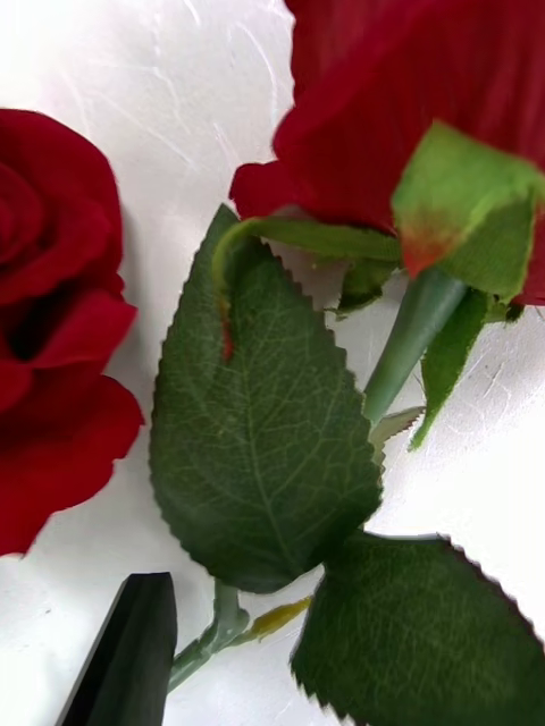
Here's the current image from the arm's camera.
Input: How far apart are pixel (172, 163) and pixel (179, 204) in real space, point to point in millimetres?
Output: 9
Input: How far apart are pixel (239, 710) and pixel (382, 280) in real space, point to point in millimetres?
Output: 119
Input: How far apart are pixel (273, 607) and pixel (449, 512) in real space, point to point in millimetres?
Output: 50
Input: Please report the distance between the lens and pixel (172, 163). Give it in millimetres.
Output: 100
Input: Where along the depth axis is pixel (179, 204), counting from the camera in millimetres?
Output: 101
Input: If I'm looking through this camera, how far away is pixel (382, 280) in millimetres?
Output: 98
Input: What is the depth value of pixel (273, 607) in millimetres?
Output: 111
Input: Find the distance between pixel (239, 710) and the camera. Give it in millimetres.
Output: 120
